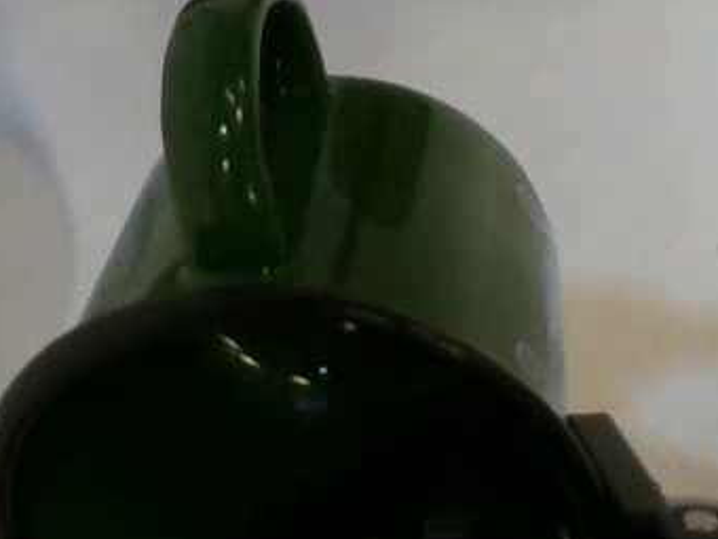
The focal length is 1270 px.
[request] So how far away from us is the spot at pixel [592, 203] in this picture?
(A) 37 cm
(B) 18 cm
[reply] A
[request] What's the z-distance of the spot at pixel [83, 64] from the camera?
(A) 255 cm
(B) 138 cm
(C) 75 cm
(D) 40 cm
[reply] D
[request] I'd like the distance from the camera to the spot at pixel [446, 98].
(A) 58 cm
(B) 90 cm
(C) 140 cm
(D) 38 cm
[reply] D
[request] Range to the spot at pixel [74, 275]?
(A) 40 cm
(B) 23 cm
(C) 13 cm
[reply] A
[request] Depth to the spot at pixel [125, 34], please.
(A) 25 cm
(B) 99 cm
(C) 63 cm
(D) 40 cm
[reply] D
